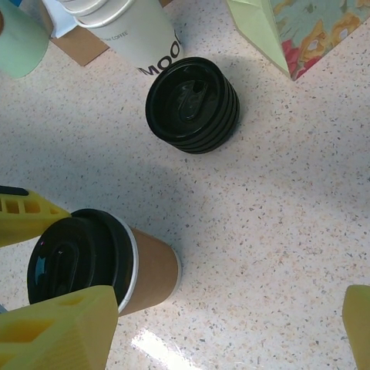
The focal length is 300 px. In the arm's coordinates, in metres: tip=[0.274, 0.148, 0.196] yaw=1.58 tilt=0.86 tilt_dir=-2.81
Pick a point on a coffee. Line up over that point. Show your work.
Coffee: pixel (84, 258)
Going straight down, the gripper lands at: (304, 295)
Offset right in the image ≈ -0.136 m
Offset up in the image ≈ 0.026 m
Image right, in the arm's axes = (cos(yaw), sin(yaw)) = (cos(1.58), sin(1.58)) = (-0.009, 1.000)
Image up, in the arm's axes = (-sin(yaw), cos(yaw)) = (-1.000, -0.009)
Move = offset right × image right + offset up × image up = -0.136 × (-0.009, 1.000) + 0.026 × (-1.000, -0.009) = (-0.025, -0.136) m
Target = tip + move = (0.274, 0.148) + (-0.025, -0.136) = (0.249, 0.012) m
Length of the move = √((-0.025)² + (-0.136)²) = 0.138 m
Lined up before the move (within 0.02 m)? 0.138 ≥ 0.02, so no
